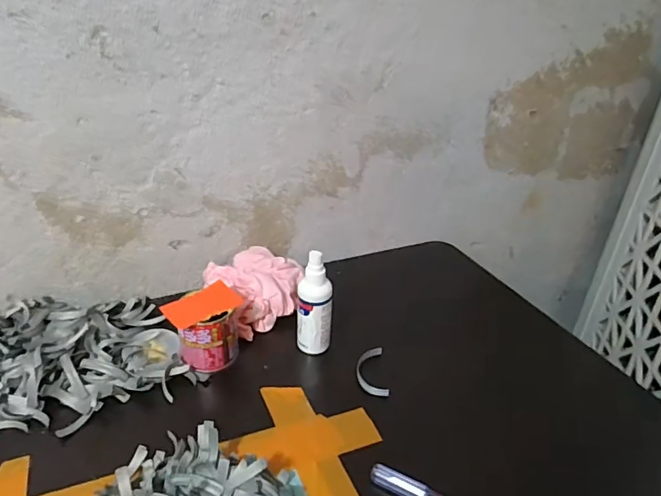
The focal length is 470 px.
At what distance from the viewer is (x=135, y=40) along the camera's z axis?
48.6 cm

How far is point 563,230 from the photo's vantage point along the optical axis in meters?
0.999

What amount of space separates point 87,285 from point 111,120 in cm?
22.1

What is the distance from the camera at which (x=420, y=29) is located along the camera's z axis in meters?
0.621

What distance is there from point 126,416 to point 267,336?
7.17 inches

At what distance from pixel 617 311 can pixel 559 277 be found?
0.758 feet

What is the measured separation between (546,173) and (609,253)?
0.192 meters

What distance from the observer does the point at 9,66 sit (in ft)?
1.473

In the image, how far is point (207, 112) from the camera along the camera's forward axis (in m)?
0.553

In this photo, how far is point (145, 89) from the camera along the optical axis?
1.681 feet

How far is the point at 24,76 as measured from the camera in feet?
1.504

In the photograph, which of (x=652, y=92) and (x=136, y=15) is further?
(x=652, y=92)

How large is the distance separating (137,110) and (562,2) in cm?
61.9

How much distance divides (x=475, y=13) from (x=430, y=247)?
35.5 cm

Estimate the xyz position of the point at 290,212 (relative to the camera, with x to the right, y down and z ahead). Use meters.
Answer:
(-0.059, -0.051, 0.667)

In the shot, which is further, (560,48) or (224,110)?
(560,48)

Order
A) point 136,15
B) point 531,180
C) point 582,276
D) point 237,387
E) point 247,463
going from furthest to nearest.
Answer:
point 582,276 → point 531,180 → point 237,387 → point 136,15 → point 247,463

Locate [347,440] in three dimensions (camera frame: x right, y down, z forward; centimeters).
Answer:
(1.5, 18.7, 45.7)

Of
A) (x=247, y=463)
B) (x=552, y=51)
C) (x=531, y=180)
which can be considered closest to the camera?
(x=247, y=463)

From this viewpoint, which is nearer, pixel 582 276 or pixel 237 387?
pixel 237 387

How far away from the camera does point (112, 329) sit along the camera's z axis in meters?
0.536

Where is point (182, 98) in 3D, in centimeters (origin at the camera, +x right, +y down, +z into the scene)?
(-17.2, -17.5, 53.5)

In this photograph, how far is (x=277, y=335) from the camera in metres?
0.582
